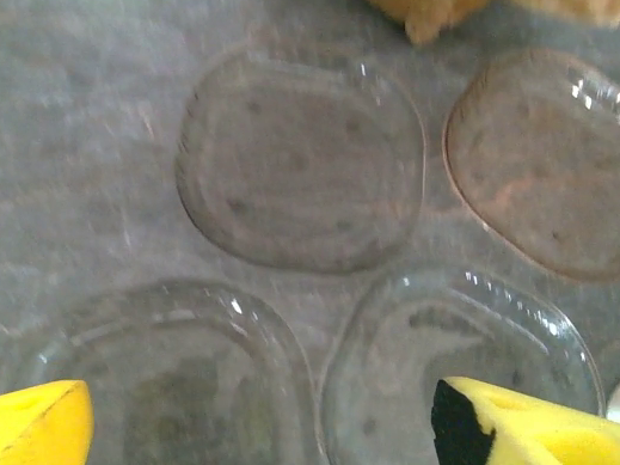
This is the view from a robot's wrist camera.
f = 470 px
Of two statements, 'the clearer plate at (x=428, y=324) is left of the centre' and 'the clearer plate at (x=428, y=324) is right of the centre', which is false, the first or the second?
=> The first.
If the image were rotated 180 degrees, which side would the clearer plate at (x=428, y=324) be on, right or left?
=> Left.
